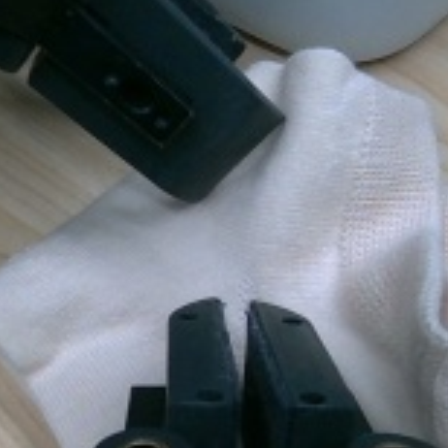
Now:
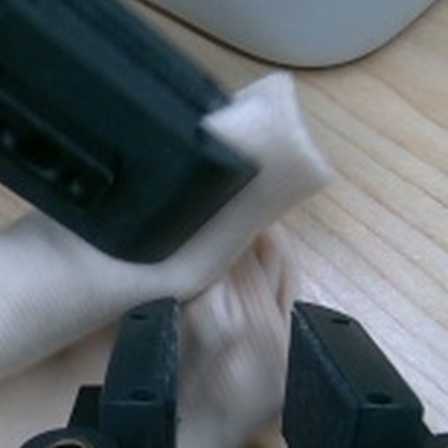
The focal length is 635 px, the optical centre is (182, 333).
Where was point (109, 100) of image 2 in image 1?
moved
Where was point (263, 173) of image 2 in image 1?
moved
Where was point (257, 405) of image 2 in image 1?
hidden
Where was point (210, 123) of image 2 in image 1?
moved
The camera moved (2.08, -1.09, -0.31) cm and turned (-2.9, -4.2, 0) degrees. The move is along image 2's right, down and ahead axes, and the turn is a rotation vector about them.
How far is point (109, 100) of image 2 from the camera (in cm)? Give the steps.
Match in image 1: it moved, so can't triangulate
Depth: about 7.9 cm
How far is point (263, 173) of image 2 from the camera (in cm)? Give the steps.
Match in image 1: it moved, so can't triangulate
Depth: about 9.4 cm
